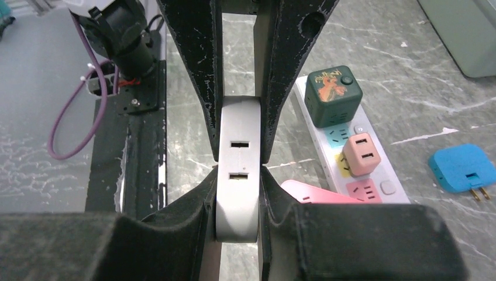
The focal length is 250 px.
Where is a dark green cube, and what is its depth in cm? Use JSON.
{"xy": [333, 92], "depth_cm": 31.0}
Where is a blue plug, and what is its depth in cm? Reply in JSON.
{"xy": [460, 165], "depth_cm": 32.7}
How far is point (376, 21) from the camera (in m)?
0.485
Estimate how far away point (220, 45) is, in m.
0.091
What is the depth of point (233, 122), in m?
0.107
